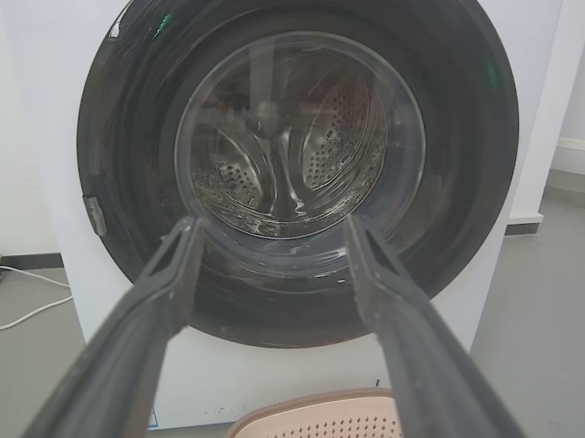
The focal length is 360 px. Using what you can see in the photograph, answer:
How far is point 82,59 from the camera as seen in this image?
1.175 ft

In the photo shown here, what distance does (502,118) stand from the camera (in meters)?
0.40

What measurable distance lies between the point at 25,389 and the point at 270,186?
703 millimetres

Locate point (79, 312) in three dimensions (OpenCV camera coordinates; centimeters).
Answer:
(-29.4, 13.0, 49.2)

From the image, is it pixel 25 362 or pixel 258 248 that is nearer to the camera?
pixel 258 248

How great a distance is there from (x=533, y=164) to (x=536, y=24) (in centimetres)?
99.7

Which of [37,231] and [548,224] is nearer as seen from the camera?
[37,231]

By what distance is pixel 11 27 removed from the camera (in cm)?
33.3

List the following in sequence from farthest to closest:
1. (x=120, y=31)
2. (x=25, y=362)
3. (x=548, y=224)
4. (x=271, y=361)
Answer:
(x=548, y=224)
(x=25, y=362)
(x=271, y=361)
(x=120, y=31)

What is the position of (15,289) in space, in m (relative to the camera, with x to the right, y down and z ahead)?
(-0.809, 0.209, 1.023)

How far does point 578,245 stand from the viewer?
4.075 feet

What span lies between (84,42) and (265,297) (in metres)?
0.36

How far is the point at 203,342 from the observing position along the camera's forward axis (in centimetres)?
54.7

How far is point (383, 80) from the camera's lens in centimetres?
41.6

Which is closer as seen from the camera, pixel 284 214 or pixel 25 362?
pixel 284 214

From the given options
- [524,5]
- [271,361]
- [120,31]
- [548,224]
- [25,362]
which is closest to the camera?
[120,31]

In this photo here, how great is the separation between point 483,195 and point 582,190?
1.59m

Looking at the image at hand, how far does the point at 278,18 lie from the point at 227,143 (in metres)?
0.16

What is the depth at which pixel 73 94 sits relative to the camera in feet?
1.22

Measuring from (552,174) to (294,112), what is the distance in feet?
5.57

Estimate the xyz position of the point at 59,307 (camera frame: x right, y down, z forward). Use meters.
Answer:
(-0.632, 0.241, 0.960)

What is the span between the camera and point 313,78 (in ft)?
1.39

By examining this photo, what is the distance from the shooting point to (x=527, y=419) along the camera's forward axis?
2.213 feet
